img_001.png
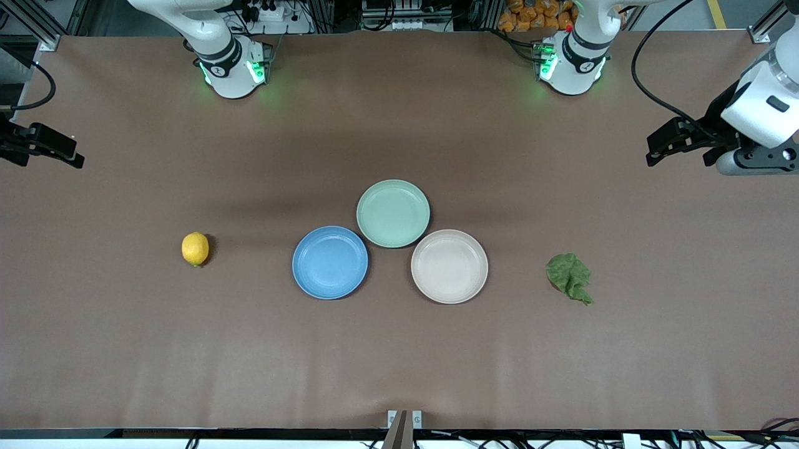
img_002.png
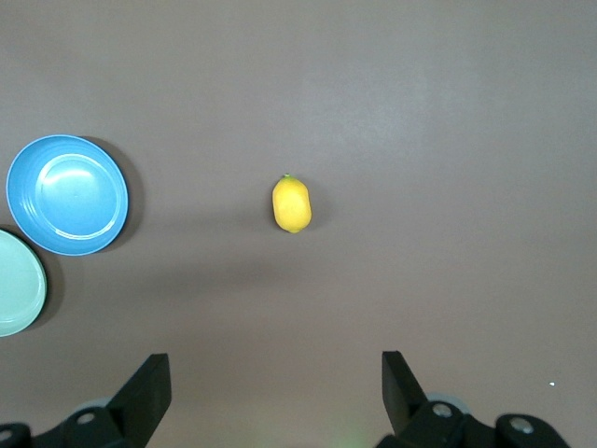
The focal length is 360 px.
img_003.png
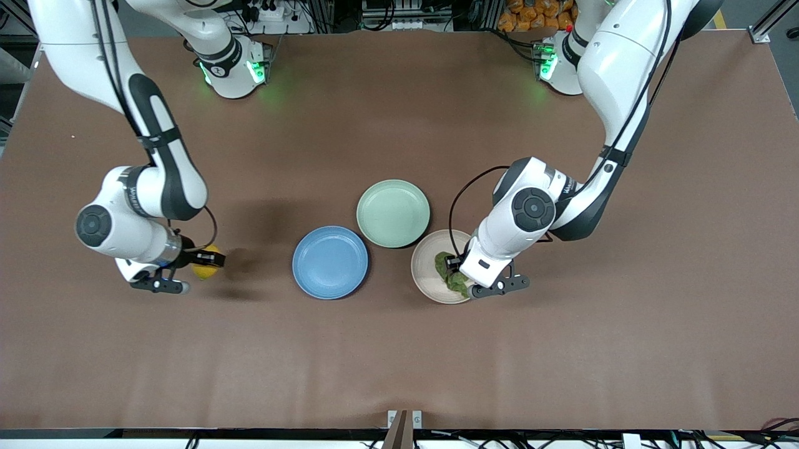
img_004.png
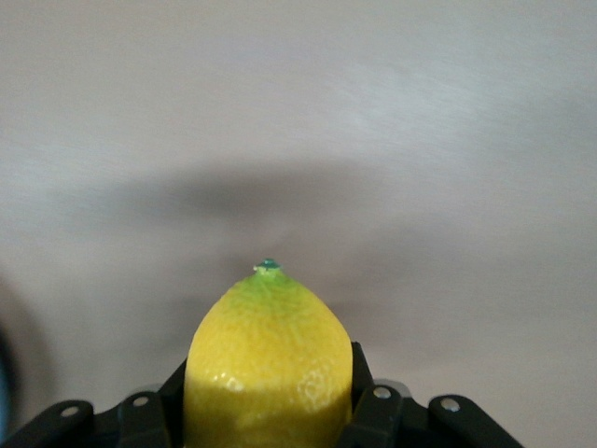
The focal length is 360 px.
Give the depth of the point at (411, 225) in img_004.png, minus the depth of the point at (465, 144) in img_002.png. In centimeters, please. -37.8 cm
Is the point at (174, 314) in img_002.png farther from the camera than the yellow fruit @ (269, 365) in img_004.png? yes
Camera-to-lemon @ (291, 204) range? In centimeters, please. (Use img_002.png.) ~54.8 cm
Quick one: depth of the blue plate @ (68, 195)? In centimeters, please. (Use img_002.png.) ~60.0 cm
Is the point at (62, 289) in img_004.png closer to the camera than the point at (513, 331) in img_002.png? yes
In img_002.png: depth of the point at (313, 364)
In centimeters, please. ~65.9 cm
